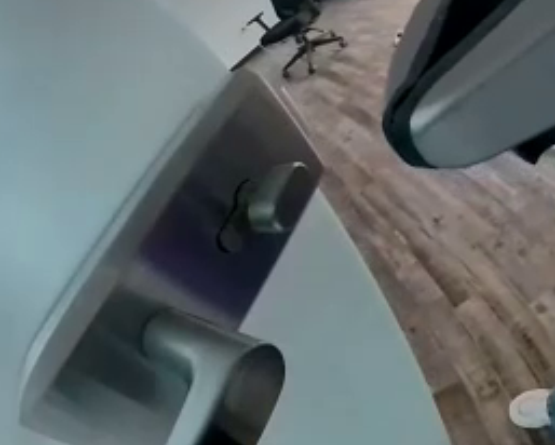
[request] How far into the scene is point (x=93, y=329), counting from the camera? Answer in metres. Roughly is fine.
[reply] About 0.10 m.
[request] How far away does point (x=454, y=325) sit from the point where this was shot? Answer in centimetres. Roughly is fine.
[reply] About 108 cm.
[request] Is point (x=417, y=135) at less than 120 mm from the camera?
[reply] Yes.
